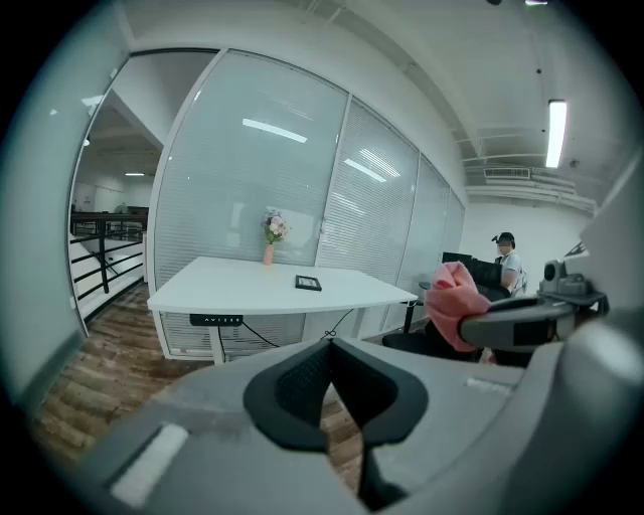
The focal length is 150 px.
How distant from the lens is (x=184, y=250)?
707mm

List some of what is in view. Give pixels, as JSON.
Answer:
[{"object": "person", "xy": [505, 264]}]

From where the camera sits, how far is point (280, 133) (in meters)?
0.810

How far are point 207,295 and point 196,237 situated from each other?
58.2cm

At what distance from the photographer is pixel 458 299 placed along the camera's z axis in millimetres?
106

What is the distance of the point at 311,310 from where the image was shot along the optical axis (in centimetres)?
49.3

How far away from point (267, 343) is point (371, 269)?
1121mm

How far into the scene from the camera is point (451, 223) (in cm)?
216.6

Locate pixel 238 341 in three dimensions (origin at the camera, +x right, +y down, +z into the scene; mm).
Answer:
(-646, 628, 983)

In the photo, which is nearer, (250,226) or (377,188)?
(250,226)

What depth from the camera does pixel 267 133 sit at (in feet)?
2.542

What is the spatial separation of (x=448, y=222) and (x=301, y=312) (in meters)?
2.804

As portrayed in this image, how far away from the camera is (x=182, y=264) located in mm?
711

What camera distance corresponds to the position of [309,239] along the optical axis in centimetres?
107.0

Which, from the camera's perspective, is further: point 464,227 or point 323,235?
point 464,227

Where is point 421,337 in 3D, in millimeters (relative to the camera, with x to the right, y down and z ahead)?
(766, 621, 1003)

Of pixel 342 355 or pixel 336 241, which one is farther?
pixel 336 241

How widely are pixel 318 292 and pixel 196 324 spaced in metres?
0.438
